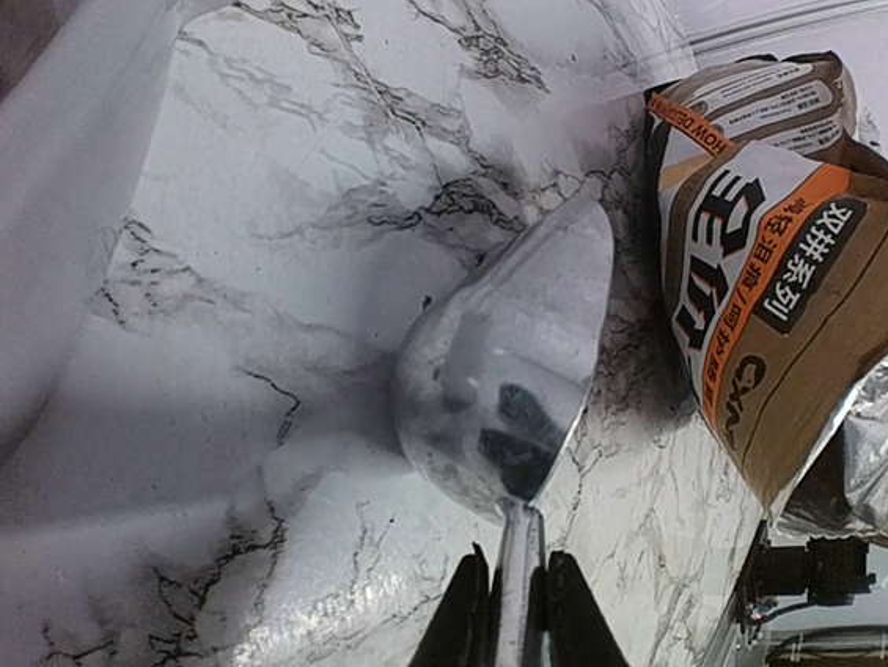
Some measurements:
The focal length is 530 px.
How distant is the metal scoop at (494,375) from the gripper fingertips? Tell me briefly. Around 4.0 cm to the metal scoop.
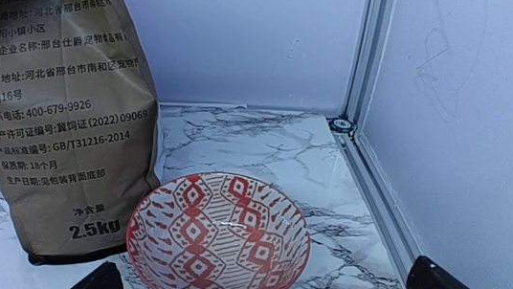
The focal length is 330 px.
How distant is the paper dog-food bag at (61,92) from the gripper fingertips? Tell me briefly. Around 15.5 cm to the paper dog-food bag.
